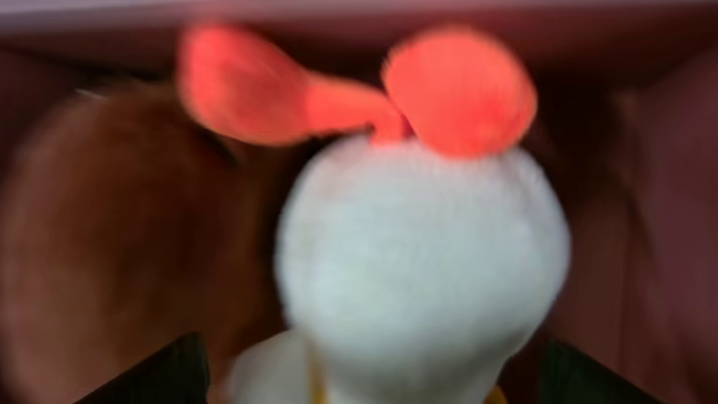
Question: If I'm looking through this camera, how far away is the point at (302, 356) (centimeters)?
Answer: 10.8 centimeters

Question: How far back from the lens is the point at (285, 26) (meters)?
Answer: 0.099 meters

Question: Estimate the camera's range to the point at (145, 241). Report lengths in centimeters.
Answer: 10.8 centimeters

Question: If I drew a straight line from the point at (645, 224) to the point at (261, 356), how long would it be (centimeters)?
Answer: 12.4 centimeters

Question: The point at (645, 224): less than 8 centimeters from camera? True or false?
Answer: False

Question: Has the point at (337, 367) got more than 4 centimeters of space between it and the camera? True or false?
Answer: True

